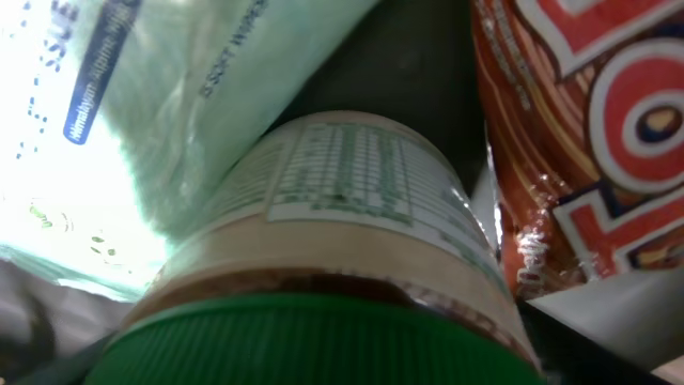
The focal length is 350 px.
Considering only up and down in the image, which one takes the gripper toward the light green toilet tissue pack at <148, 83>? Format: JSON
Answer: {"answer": "up"}
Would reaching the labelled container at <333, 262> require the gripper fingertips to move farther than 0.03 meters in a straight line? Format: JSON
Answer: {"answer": true}
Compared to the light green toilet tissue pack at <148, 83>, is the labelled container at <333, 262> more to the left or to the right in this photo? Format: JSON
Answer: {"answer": "right"}
